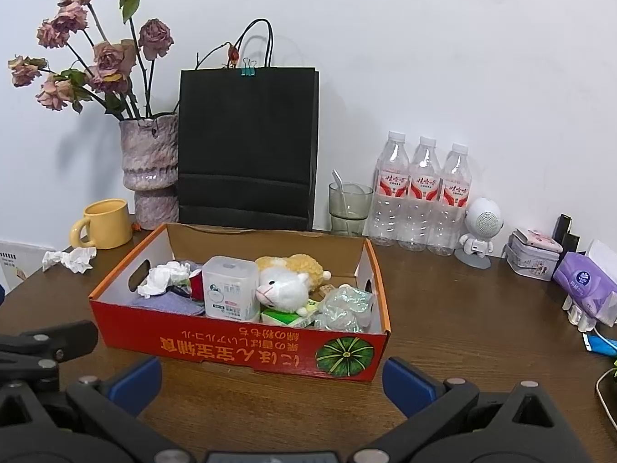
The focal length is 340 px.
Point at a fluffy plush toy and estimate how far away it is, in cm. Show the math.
Location: (281, 290)
Endpoints: (259, 283), (308, 294)
Span in the image = √((308 - 259)² + (294 - 283)²) = 50 px
Physical span ≈ 5.9 cm
Distance from the camera = focal length · physical span / span in the image = 340 · 5.9 / 50 = 40.1 cm
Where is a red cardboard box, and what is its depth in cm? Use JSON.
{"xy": [258, 346], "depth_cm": 34.0}
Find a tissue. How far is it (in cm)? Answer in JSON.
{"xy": [79, 257], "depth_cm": 55.1}
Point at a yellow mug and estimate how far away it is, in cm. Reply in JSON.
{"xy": [106, 218], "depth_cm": 58.8}
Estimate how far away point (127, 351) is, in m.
0.380
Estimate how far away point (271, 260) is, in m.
0.456
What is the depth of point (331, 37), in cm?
51.8
